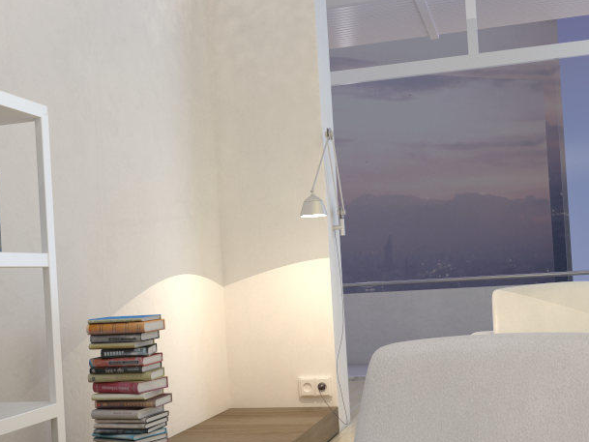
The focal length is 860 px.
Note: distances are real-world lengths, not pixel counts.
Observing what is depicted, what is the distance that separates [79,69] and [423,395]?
2.89 meters

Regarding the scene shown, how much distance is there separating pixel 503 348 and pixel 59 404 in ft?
5.46

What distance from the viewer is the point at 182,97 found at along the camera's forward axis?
16.6 feet

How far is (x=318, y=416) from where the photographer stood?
16.2 ft

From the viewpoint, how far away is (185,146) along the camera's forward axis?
505 centimetres

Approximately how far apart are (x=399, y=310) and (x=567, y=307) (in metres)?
3.94

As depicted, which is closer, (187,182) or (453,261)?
(187,182)

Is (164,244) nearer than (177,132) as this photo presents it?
Yes

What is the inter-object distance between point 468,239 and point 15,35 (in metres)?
10.9

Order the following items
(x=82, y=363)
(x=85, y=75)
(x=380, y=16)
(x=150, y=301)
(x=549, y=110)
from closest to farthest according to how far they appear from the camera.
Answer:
(x=82, y=363)
(x=85, y=75)
(x=150, y=301)
(x=380, y=16)
(x=549, y=110)

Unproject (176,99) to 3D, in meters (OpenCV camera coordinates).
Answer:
(-0.68, -0.70, 4.98)

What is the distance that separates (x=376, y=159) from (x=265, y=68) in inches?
300

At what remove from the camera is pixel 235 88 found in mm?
5540

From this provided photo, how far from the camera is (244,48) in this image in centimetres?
554

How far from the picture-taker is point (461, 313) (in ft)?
28.6

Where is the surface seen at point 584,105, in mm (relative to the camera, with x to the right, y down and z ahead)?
(2493, -985, 7479)

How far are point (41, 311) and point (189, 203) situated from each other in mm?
1747

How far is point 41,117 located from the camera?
8.75ft

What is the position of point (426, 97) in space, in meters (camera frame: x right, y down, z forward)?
(2.04, -1.91, 13.44)

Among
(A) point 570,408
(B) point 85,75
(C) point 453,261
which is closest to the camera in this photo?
(A) point 570,408

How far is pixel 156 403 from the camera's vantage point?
3288mm

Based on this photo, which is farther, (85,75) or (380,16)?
(380,16)

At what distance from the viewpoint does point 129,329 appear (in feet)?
10.8
